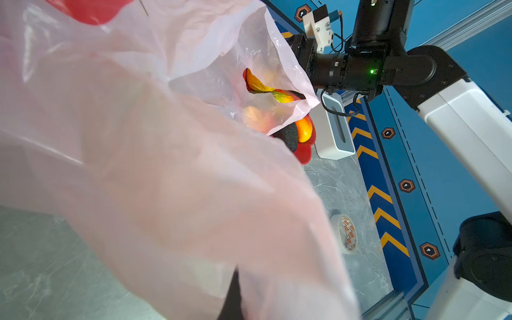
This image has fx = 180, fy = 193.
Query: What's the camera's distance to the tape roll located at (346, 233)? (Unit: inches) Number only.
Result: 19.8
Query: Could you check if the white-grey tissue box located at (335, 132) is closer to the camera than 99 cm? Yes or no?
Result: yes
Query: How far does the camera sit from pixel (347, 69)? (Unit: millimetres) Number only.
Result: 289
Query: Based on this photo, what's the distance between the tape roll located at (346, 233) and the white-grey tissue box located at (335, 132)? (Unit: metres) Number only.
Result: 0.270
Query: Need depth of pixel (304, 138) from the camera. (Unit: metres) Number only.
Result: 0.442
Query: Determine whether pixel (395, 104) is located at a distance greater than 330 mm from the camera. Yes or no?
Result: yes
